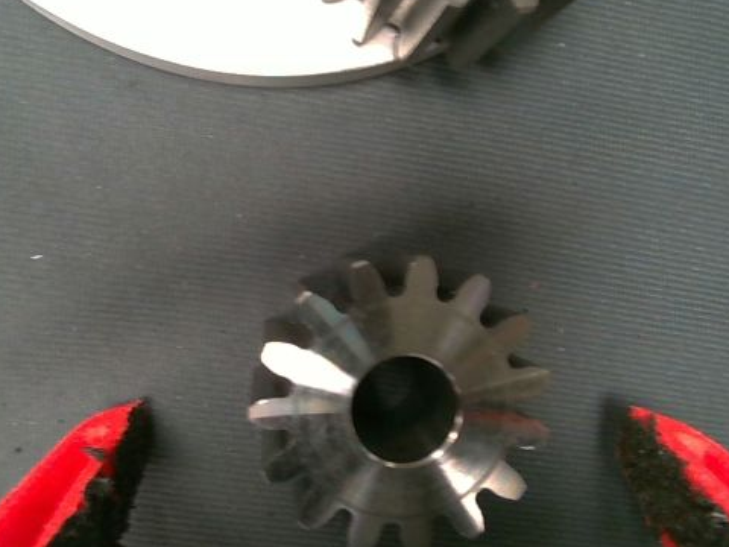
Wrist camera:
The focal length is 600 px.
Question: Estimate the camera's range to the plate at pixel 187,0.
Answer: 9.0 cm

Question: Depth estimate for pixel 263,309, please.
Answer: 10.1 cm

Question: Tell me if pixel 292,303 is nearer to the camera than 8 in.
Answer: Yes

